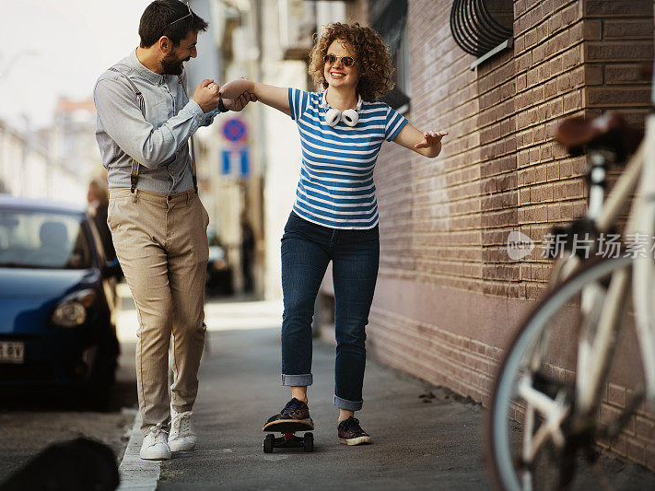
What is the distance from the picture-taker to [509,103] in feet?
18.7

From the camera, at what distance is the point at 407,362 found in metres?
8.10

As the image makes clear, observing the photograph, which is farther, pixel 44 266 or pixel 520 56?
pixel 44 266

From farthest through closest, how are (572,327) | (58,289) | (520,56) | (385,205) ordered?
(385,205)
(58,289)
(520,56)
(572,327)

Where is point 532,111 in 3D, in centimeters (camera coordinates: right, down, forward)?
(108, -71, 514)

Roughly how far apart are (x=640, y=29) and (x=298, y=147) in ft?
42.3

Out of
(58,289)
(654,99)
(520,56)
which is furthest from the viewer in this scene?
(58,289)

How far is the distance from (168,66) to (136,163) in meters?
0.51

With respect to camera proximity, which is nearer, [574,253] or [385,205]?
[574,253]

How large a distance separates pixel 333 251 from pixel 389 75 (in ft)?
3.05

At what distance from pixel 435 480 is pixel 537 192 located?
174cm

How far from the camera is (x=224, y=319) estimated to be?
55.6ft

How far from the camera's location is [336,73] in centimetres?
467

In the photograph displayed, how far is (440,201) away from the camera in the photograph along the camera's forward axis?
727 centimetres

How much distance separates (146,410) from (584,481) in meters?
2.36

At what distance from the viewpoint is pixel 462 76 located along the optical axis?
6689mm

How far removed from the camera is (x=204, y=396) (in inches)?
296

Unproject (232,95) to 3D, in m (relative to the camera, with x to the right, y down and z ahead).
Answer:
(-0.46, -0.73, 4.74)

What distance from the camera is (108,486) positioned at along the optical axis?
3254mm

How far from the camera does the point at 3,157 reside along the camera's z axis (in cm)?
4452

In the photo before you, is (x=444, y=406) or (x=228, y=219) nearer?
(x=444, y=406)

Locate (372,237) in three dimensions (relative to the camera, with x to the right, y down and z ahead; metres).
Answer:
(0.22, -0.04, 4.78)

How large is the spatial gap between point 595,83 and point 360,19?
651 centimetres
